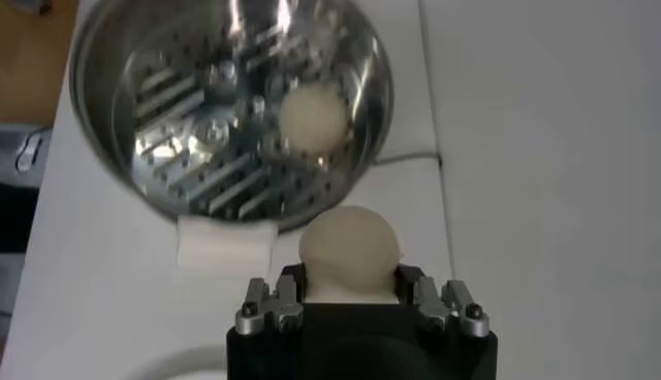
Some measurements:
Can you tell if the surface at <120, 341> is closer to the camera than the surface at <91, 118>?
no
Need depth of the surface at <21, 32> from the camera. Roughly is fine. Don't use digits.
one hundred twenty-one centimetres
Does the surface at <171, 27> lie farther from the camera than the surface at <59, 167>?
no
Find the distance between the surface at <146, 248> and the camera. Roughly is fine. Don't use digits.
forty-eight centimetres
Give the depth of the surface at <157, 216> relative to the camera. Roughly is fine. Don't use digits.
forty-nine centimetres
